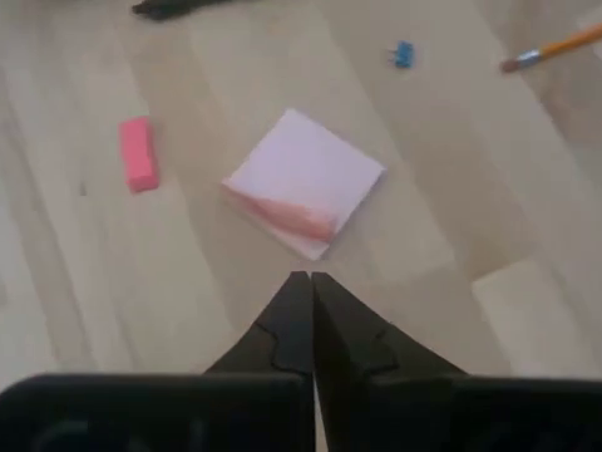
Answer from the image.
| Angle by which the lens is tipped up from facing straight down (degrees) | 10 |
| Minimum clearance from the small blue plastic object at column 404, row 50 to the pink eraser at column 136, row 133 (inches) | 7 |
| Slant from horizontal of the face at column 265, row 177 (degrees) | 14 |
